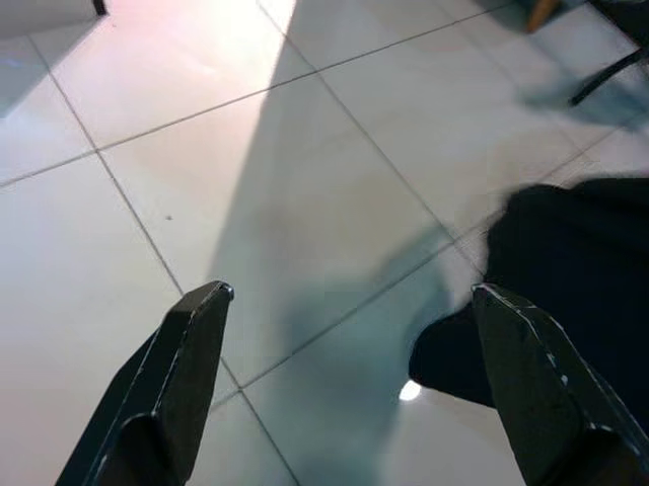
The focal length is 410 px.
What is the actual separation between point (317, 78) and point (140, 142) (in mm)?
397

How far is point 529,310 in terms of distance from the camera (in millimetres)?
87

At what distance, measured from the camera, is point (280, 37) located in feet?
3.02

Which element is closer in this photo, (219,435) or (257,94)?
(219,435)

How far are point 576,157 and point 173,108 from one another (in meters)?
0.96

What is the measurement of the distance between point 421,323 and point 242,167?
1.482 ft

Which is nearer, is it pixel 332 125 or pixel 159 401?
pixel 159 401

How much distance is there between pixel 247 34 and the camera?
2.970 feet

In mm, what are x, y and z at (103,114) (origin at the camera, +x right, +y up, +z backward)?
(-413, 233, -763)

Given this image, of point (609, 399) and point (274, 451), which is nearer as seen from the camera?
point (609, 399)

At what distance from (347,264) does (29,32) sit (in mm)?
761

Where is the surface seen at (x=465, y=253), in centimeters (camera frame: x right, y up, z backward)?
(28.8, -2.8, -84.5)

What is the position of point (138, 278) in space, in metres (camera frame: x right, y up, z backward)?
(-0.300, -0.062, -0.656)

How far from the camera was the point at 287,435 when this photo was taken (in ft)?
2.03

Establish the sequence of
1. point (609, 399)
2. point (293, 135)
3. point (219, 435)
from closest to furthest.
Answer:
point (609, 399) → point (219, 435) → point (293, 135)

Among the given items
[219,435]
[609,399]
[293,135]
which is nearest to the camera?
[609,399]

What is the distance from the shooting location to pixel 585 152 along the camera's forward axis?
1.05 m

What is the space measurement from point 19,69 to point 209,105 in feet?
1.13

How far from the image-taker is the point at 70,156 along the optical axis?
71.4 cm

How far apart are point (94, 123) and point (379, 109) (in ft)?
1.88

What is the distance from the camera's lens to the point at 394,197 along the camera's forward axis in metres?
0.85

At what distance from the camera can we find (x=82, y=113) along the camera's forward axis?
75.4 cm

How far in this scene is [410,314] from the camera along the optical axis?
0.78 meters
